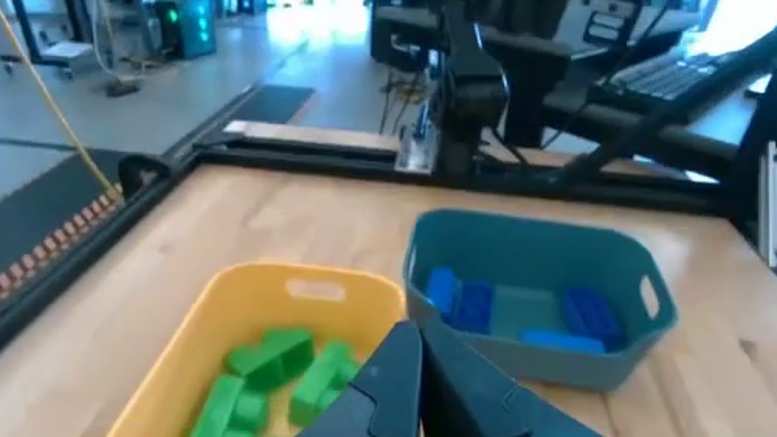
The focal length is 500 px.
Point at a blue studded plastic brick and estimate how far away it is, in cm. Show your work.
Position in the image: (588, 315)
Endpoints: (562, 301), (622, 330)
Apparent size = √((622 − 562)² + (330 − 301)²) = 67 px
Actual size ≈ 5.6 cm
Depth = focal length × actual size / apparent size = 500 × 5.6 / 67 = 41.8 cm
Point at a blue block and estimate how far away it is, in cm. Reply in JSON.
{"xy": [591, 346], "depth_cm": 40.4}
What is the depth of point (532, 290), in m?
0.50
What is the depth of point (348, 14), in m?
5.66
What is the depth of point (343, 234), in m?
0.58
